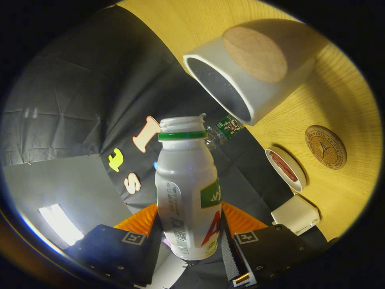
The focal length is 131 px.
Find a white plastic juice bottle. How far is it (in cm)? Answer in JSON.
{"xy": [187, 188], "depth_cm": 8.2}
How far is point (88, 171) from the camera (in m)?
1.049
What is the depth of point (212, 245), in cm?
10.1
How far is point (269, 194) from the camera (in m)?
0.640
